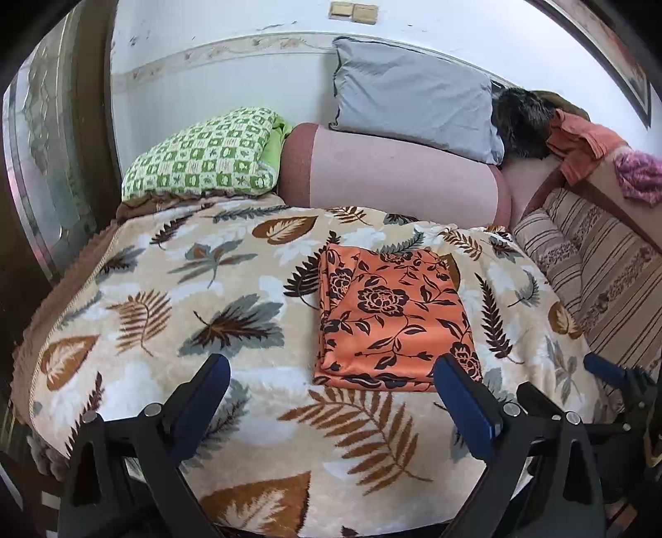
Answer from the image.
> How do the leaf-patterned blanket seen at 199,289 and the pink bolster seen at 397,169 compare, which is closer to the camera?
The leaf-patterned blanket.
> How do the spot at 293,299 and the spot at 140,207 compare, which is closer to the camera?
The spot at 293,299.
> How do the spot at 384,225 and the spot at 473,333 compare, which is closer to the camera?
The spot at 473,333.
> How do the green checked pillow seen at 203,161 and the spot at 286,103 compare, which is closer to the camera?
The green checked pillow seen at 203,161.
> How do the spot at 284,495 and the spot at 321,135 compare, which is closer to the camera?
The spot at 284,495.
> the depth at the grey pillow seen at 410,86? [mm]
621 millimetres.
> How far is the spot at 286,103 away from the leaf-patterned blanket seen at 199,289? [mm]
778 millimetres.
